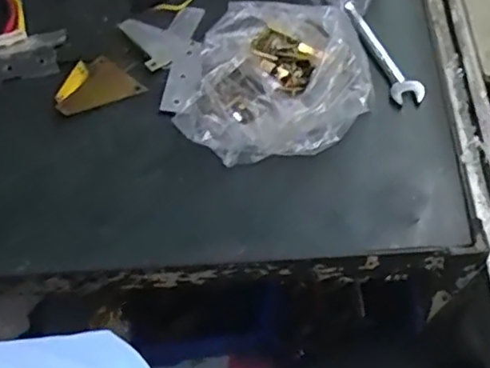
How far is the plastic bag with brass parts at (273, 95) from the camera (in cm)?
60.6
